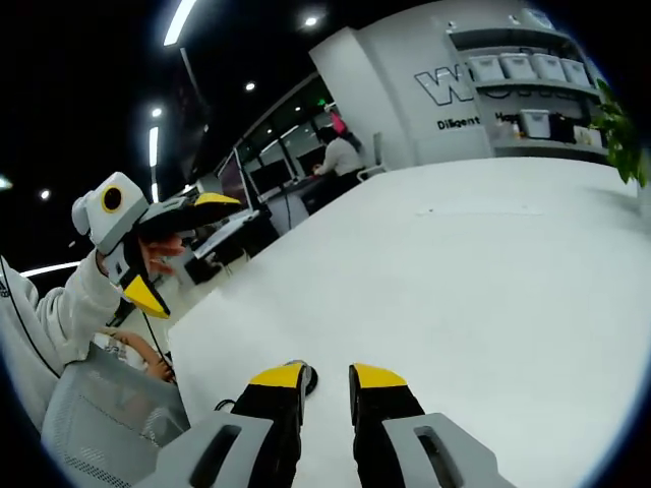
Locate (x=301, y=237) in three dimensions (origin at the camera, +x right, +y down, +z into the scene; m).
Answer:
(-0.080, -0.064, 0.637)

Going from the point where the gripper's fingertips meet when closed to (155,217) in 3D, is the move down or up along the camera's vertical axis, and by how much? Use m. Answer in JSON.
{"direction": "up", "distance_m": 0.105}

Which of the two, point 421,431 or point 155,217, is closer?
point 421,431

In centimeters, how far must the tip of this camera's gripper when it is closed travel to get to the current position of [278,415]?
7.6

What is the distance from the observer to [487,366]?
0.132 m

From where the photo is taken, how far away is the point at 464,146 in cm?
82.2

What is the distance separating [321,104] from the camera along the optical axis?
2910 mm

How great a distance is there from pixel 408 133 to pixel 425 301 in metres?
2.367

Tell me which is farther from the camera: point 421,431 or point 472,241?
point 472,241

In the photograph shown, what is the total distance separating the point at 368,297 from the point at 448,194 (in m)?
0.400

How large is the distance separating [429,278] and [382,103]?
235.1 centimetres

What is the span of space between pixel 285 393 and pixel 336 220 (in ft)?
1.994

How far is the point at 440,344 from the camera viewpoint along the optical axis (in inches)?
7.04

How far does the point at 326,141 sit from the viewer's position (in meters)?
2.069

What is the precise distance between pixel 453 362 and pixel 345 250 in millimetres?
317

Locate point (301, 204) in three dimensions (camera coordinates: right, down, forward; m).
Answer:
(-0.277, -0.559, 2.174)

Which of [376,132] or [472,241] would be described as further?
[376,132]

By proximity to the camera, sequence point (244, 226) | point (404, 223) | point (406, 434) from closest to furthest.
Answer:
point (406, 434), point (404, 223), point (244, 226)

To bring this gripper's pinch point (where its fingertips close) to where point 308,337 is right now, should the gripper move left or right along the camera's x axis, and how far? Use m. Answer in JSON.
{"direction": "left", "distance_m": 0.030}

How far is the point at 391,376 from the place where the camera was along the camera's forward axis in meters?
0.083

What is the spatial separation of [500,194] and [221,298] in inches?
28.77

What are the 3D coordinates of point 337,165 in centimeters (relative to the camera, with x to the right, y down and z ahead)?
(9.1, -96.1, 206.4)

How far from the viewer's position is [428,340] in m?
0.190

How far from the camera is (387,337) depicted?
21.8 cm

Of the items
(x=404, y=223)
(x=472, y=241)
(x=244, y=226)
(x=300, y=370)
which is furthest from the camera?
(x=244, y=226)

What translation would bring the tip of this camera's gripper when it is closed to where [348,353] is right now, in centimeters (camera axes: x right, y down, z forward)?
(1.8, 4.2, 9.4)

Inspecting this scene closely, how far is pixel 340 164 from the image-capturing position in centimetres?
205.2
